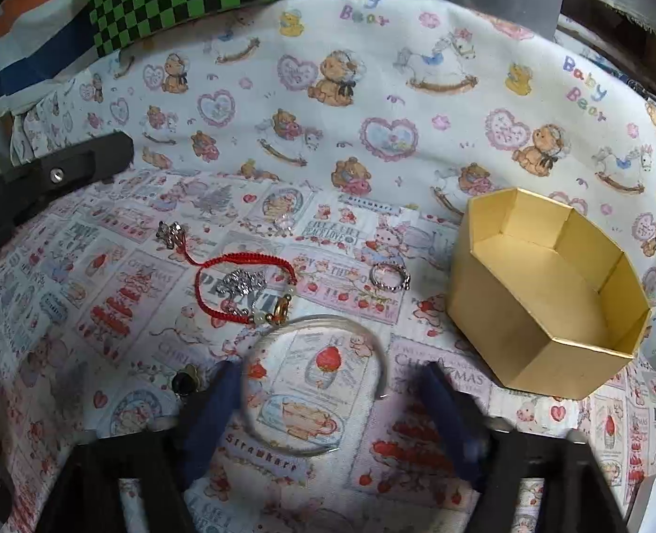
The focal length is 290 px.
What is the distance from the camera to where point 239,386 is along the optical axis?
0.353 ft

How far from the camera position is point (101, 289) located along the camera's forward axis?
145 mm

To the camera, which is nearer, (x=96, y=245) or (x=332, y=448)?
(x=332, y=448)

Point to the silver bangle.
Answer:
[314, 386]

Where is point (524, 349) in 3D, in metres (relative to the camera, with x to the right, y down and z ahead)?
(0.075, 0.030, 0.090)

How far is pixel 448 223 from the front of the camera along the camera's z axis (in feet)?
0.61

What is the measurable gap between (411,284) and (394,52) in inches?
5.18

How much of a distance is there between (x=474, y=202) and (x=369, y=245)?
2.63 inches

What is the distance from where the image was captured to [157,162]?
9.67 inches

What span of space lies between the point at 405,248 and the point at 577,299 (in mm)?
121

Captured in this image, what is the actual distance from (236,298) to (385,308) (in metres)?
0.08

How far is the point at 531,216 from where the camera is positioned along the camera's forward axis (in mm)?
159

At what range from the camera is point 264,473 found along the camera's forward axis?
0.09 meters

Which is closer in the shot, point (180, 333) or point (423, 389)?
point (423, 389)

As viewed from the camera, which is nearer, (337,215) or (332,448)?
(332,448)

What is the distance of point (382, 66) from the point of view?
0.439 feet

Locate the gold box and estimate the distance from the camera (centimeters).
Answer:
[519, 352], 9.2 centimeters

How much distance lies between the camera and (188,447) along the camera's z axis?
0.06 metres

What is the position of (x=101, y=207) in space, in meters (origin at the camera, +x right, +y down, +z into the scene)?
(-0.213, -0.061, 0.210)
